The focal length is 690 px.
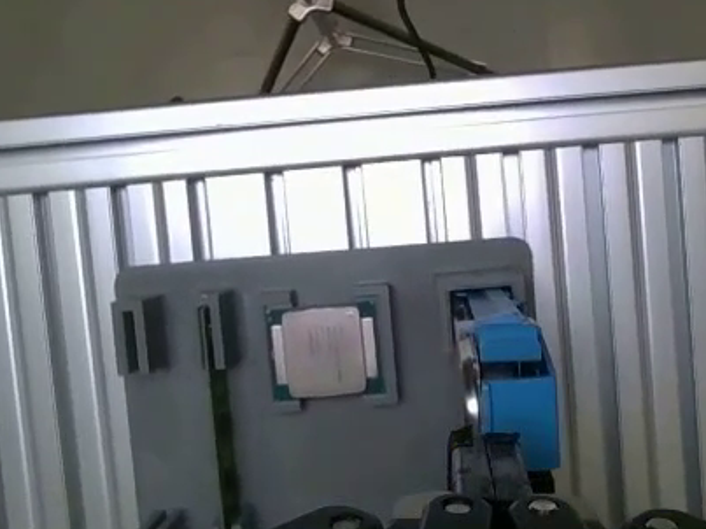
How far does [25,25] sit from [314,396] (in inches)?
43.84

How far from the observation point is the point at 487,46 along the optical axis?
3.568 ft

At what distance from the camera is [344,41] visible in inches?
40.40

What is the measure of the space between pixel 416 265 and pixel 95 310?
0.17 meters

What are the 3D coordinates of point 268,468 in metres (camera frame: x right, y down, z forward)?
(-0.041, 0.102, 0.351)

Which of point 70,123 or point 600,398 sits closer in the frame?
point 600,398

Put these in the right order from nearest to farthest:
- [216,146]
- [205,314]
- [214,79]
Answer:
[205,314] → [216,146] → [214,79]

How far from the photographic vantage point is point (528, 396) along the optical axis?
183 mm

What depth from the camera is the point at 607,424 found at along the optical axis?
33.7 cm

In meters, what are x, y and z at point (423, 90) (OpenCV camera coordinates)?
(0.035, -0.087, 0.337)

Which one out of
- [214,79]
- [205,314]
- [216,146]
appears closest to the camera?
[205,314]

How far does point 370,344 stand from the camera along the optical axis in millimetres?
327

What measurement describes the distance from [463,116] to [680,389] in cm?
17.6

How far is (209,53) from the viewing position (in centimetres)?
115.4

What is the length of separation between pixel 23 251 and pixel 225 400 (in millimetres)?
129

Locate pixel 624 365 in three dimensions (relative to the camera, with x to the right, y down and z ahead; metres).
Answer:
(0.137, 0.051, 0.333)

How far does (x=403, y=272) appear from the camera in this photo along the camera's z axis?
33.5 cm

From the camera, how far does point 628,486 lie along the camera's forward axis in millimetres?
337

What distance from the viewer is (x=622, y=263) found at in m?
0.33

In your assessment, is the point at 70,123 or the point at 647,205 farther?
the point at 70,123

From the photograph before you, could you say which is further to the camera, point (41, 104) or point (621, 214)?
point (41, 104)

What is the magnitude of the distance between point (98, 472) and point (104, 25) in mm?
994

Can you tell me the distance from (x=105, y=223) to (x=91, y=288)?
34mm
